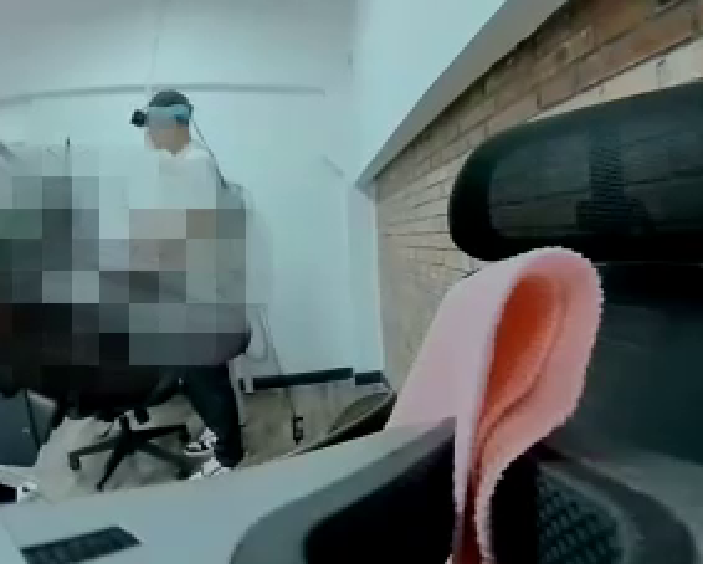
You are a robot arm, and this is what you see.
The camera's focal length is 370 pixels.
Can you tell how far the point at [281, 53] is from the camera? That's 248.3 centimeters.
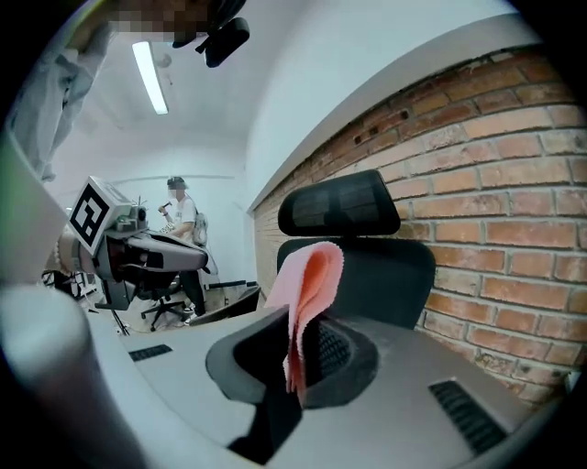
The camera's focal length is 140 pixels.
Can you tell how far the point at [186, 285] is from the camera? That's 133.1 centimeters.
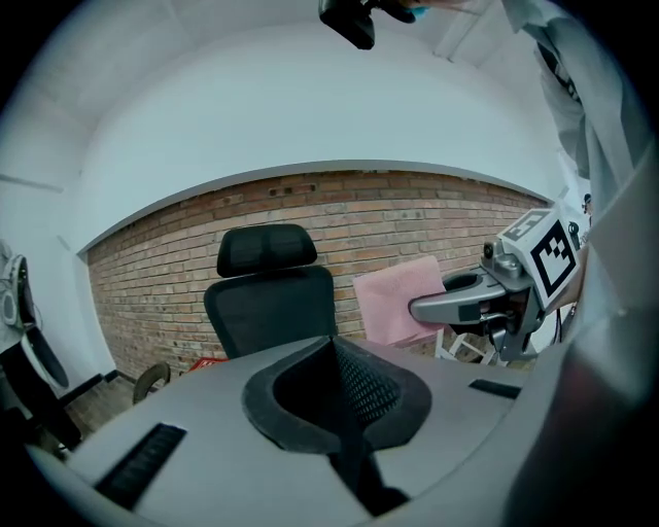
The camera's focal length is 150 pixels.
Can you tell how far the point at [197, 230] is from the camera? That's 67.5 centimeters.
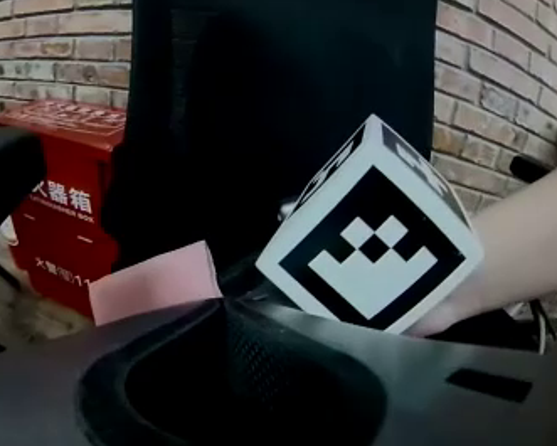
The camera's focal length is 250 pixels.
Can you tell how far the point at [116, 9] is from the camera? That's 33.7 centimeters.
